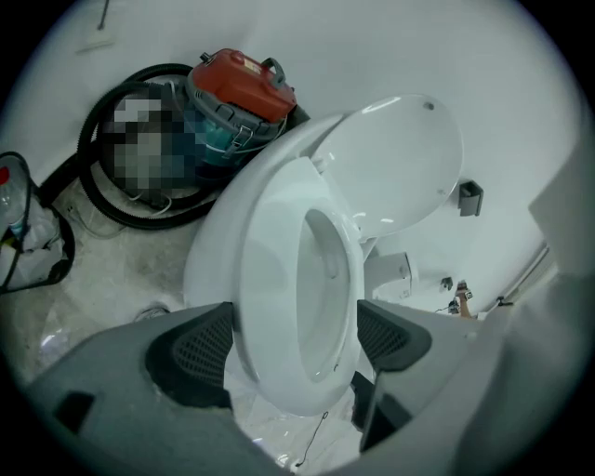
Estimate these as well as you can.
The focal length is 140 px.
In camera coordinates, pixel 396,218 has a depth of 384 millimetres.
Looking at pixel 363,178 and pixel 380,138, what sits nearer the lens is pixel 380,138.
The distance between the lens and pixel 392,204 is 364 millimetres.
